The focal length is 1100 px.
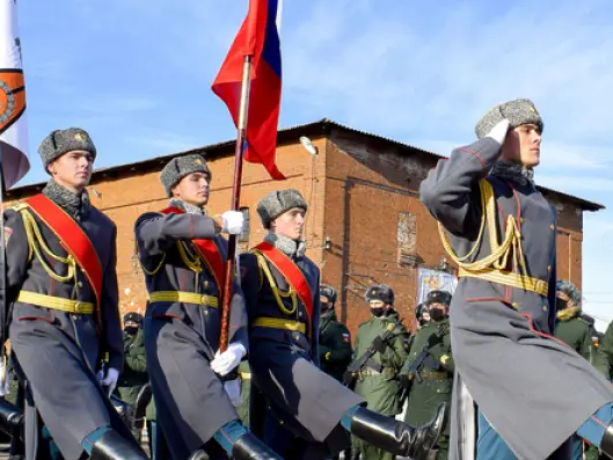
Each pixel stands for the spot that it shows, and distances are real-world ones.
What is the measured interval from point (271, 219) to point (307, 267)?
0.38m

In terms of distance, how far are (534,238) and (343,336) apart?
9.19 metres

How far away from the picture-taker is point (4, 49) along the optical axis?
7.43 meters

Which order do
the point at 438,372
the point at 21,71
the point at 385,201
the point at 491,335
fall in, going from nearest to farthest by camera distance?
the point at 491,335, the point at 21,71, the point at 438,372, the point at 385,201

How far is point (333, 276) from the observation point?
31.1m

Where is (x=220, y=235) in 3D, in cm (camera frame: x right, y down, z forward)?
(-46, 3, 604)

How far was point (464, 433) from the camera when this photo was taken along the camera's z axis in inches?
188

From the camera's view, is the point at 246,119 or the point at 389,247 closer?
the point at 246,119

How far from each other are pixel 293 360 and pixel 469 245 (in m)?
1.72

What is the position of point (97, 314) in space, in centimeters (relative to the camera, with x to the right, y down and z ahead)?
(-108, 44, 586)

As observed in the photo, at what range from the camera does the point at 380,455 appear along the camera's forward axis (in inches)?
406

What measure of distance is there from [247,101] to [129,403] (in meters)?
9.27

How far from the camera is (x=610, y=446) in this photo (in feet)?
14.0

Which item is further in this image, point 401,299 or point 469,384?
point 401,299

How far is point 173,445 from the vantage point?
5.74 metres

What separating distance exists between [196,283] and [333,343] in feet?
26.0

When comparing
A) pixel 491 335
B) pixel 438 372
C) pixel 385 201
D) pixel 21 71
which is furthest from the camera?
pixel 385 201

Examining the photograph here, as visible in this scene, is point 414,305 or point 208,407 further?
point 414,305

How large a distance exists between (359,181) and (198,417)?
2688 cm

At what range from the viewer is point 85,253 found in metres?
5.78

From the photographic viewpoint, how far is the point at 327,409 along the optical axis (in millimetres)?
5813

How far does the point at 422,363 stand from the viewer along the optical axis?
1074 cm

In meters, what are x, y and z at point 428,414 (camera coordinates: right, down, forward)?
(1.18, 1.80, 10.67)
